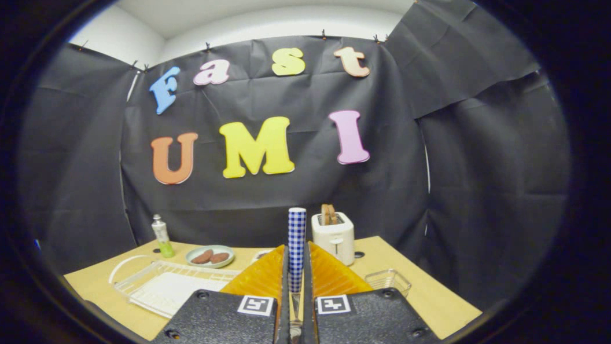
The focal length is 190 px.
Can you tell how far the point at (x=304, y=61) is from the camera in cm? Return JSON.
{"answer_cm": 89.6}
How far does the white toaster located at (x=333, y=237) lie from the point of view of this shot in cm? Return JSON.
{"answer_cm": 51.0}
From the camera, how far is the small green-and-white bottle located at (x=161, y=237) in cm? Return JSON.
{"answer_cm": 52.9}
